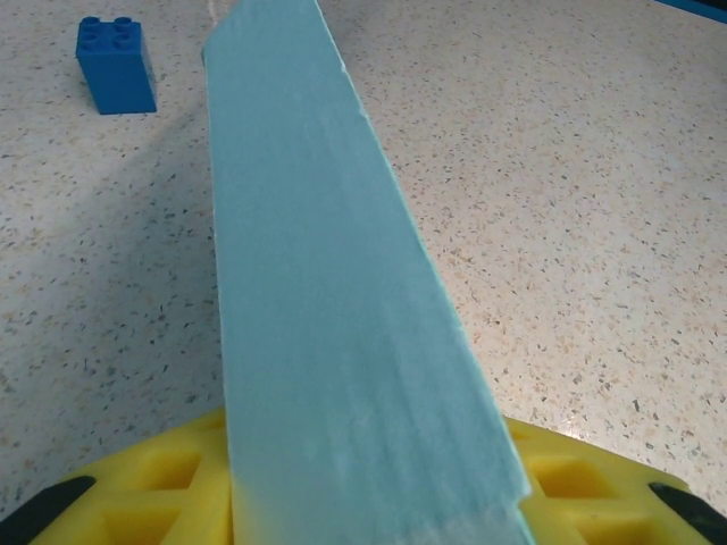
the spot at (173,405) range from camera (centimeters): 17.6
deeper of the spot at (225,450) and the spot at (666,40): spot at (666,40)
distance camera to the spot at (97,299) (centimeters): 19.6
